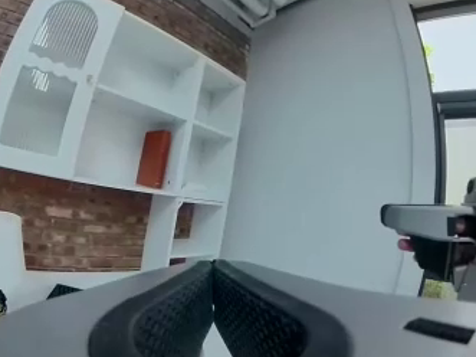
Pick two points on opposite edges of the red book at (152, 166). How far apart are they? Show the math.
Real size ≈ 25.2 cm
Endpoints: (149, 187), (159, 130)
Size in the image = √((159 − 149)² + (187 − 130)²) = 58 px
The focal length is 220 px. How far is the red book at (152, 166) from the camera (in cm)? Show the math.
Distance = focal length × real size / size in the image = 220 × 25.2 / 58 = 95.6 cm
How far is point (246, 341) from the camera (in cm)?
7.8
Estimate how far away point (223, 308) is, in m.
0.096
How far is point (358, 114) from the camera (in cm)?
94.2
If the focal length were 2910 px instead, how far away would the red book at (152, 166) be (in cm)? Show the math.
Distance = focal length × real size / size in the image = 2910 × 25.2 / 58 = 1264.3 cm
